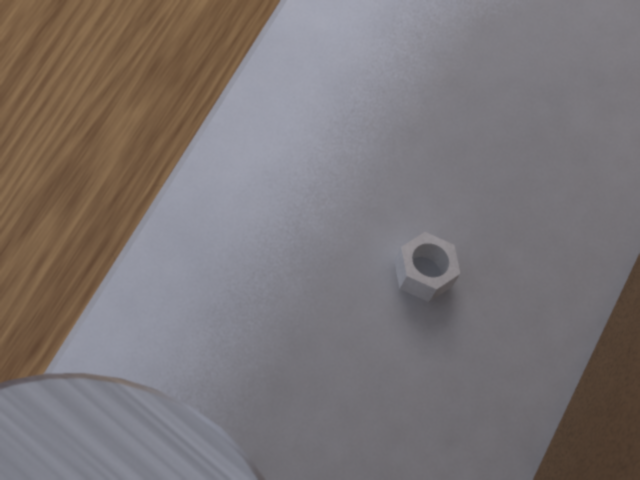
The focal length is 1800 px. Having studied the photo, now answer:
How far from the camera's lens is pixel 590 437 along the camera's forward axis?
433 mm

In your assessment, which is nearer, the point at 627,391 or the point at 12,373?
the point at 627,391

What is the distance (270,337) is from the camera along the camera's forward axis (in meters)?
0.500

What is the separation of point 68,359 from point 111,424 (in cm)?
15.9

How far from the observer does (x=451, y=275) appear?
1.680 ft

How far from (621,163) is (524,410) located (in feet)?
0.306

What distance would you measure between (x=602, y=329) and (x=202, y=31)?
2.620ft

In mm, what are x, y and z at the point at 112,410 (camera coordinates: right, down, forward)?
(-38, 31, 328)

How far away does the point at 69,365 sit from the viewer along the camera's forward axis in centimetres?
48.3

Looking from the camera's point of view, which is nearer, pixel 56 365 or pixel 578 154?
pixel 56 365

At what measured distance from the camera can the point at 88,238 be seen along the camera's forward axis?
1187 mm

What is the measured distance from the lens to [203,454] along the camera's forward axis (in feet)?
1.076

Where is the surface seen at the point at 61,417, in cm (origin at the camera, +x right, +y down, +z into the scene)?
(-4.7, 3.2, 32.6)

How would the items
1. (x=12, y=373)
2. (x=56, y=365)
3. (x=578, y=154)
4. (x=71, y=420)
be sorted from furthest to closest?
(x=12, y=373) → (x=578, y=154) → (x=56, y=365) → (x=71, y=420)

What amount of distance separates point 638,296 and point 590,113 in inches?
3.63

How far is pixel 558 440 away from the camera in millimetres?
486

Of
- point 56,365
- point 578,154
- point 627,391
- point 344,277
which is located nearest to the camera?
point 627,391

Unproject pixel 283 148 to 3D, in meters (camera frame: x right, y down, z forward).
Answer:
(-0.011, -0.027, 0.530)

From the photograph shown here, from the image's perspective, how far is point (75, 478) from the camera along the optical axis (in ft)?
1.052

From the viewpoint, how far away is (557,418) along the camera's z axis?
19.97 inches

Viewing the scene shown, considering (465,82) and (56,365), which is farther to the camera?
(465,82)

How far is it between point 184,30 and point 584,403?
846mm

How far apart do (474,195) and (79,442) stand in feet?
0.775
